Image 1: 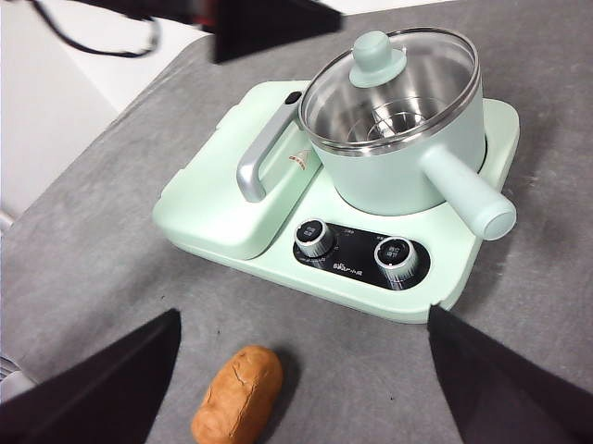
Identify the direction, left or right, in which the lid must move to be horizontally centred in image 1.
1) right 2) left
2
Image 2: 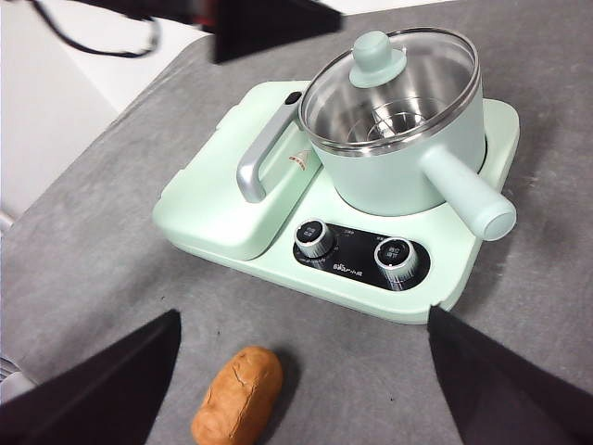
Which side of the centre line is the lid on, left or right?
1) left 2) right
2
